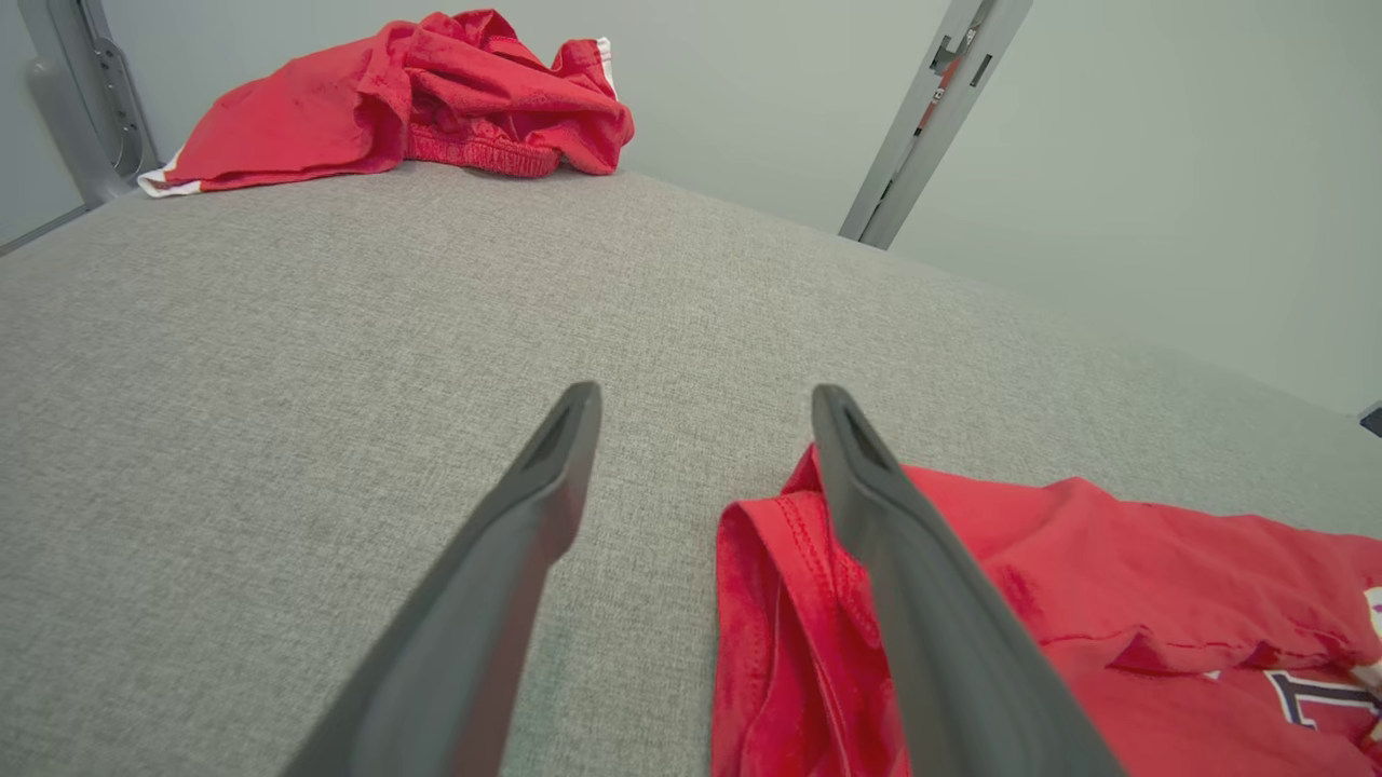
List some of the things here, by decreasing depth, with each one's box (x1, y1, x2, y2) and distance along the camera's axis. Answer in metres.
1. red garment: [140, 10, 634, 196], 0.307 m
2. red garment: [713, 450, 1382, 777], 0.183 m

